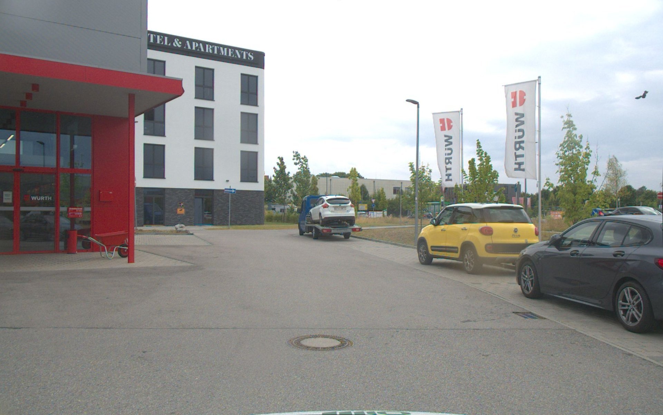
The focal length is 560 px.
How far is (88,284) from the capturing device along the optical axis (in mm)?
10019

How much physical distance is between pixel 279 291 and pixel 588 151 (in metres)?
14.5

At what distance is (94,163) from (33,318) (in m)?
10.8

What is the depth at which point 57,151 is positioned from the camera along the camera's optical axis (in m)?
16.2

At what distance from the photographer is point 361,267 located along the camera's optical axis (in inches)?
551

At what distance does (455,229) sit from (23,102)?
1186cm

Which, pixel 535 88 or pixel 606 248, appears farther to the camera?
pixel 535 88

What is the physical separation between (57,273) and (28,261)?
3.23 metres

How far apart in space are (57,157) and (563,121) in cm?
1667

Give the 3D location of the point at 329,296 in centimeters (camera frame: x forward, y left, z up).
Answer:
(932, 12, -146)

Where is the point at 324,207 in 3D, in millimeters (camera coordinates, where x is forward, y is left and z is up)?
(28017, 652, -158)

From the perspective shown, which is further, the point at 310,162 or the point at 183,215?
the point at 310,162

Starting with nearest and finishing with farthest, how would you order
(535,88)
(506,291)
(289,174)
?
(506,291) → (535,88) → (289,174)

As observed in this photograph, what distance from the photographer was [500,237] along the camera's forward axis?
42.7 feet

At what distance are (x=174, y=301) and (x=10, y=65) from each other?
680 cm

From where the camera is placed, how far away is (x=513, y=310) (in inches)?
332

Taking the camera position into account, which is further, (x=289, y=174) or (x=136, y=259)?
(x=289, y=174)

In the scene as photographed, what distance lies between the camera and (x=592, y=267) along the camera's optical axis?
26.3 feet

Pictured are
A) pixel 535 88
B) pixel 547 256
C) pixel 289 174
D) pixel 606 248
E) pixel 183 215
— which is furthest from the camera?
pixel 289 174

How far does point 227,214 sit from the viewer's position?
155 feet

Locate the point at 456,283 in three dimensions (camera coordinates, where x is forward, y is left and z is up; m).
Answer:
(11.34, -2.44, -1.53)

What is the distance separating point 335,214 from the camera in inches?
1088

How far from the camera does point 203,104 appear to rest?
4613 centimetres
